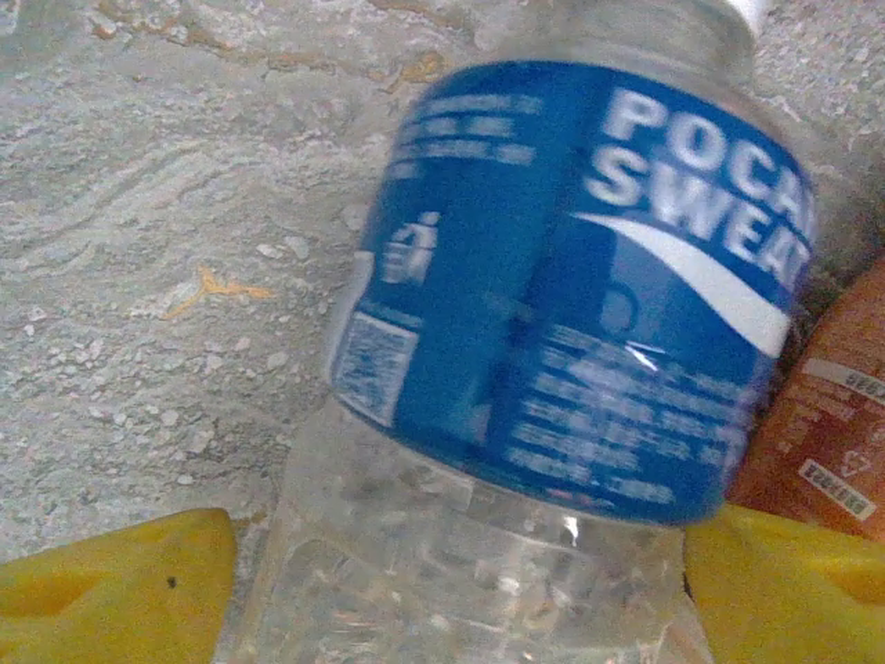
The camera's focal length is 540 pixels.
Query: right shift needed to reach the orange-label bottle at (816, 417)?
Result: Yep.
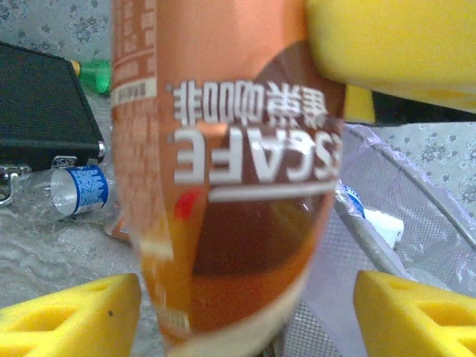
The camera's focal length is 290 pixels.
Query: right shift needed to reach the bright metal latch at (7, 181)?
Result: Nope.
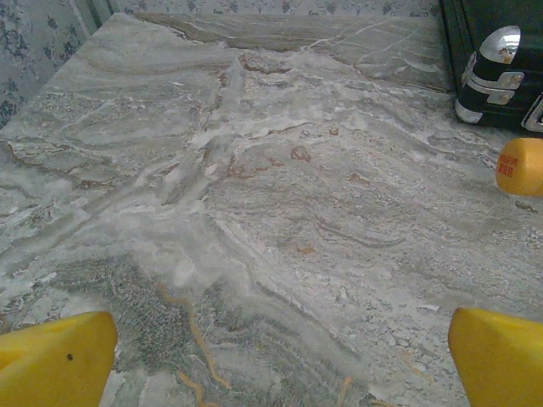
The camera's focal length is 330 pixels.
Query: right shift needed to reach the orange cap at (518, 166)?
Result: Yep.
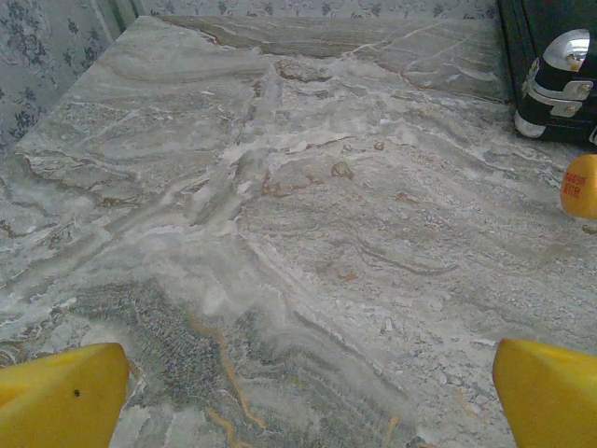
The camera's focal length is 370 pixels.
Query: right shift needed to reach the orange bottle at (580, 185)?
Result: Yep.
